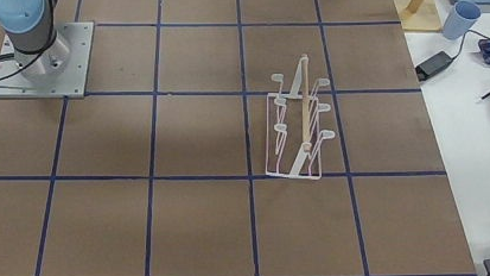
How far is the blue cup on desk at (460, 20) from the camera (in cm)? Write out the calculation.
Opposite edges: (450, 38), (471, 2)
Actual size: about 12.0 cm
Size in pixels = sqrt((471 - 450)^2 + (38 - 2)^2) = 42 px
Focal length: about 440 px
Depth = focal length * actual size / size in pixels = 440 * 12.0 / 42 = 125.7 cm
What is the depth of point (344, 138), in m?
1.112
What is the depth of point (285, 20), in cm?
130.6
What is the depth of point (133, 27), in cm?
129.8
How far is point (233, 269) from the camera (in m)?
0.956
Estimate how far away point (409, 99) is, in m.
1.163
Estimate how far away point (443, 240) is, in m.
0.979
